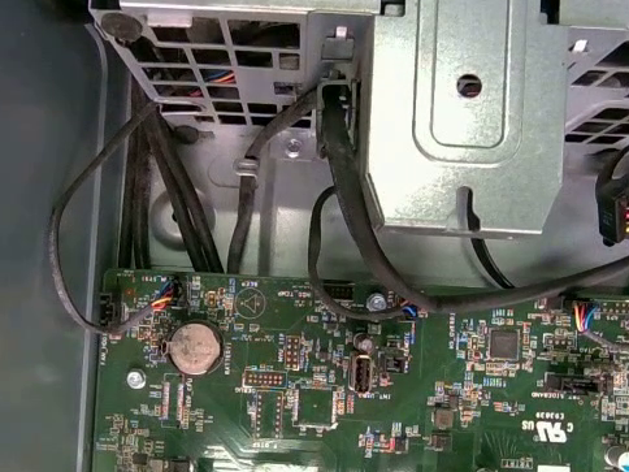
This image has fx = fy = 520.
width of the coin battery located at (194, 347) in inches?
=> 0.9in
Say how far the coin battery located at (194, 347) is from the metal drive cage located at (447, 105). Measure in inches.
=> 5.0in
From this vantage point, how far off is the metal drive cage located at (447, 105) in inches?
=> 4.9in
